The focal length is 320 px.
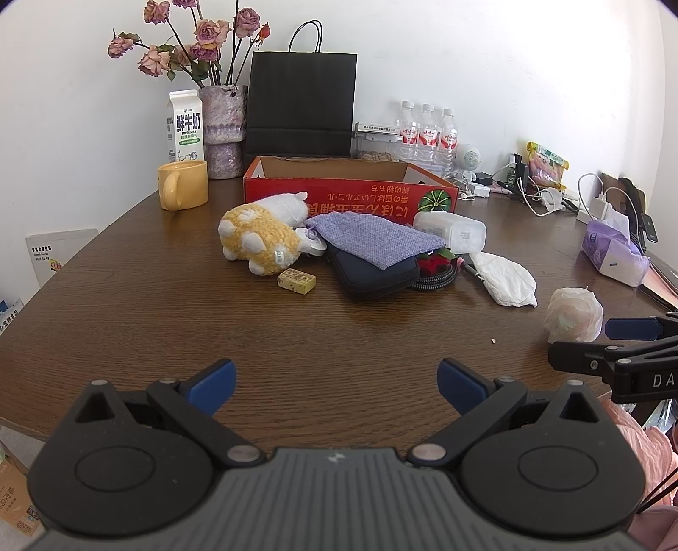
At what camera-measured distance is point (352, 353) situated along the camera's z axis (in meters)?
0.232

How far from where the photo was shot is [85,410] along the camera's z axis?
6.3 cm

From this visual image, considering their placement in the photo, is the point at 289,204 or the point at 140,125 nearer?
the point at 289,204

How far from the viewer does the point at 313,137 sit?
696 mm

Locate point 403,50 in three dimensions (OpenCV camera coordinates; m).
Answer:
(0.184, -0.643, 0.690)

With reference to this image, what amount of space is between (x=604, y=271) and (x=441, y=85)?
2.200 feet

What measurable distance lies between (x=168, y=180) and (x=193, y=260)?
0.662 feet

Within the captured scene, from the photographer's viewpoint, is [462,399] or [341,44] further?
[341,44]

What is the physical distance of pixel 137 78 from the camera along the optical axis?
62.4cm

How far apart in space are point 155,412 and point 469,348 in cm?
23.1

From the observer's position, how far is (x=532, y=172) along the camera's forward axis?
85.4 cm

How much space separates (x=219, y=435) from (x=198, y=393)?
0.122 feet

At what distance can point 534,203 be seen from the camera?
2.640 feet

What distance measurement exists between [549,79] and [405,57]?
544 mm

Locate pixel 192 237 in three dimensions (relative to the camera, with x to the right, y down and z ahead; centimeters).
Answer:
(-19.8, -6.2, 39.9)

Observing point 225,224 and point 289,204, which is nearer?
point 225,224

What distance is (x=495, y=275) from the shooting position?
328 mm

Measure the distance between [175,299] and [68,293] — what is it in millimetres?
150

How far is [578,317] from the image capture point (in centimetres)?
20.8

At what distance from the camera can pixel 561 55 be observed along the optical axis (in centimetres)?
67.8

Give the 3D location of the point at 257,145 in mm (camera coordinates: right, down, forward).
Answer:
(-191, -329, 692)

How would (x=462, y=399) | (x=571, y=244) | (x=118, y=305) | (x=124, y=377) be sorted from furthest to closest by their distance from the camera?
(x=571, y=244), (x=118, y=305), (x=124, y=377), (x=462, y=399)

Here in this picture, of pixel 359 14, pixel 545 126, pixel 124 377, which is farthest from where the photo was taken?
pixel 545 126
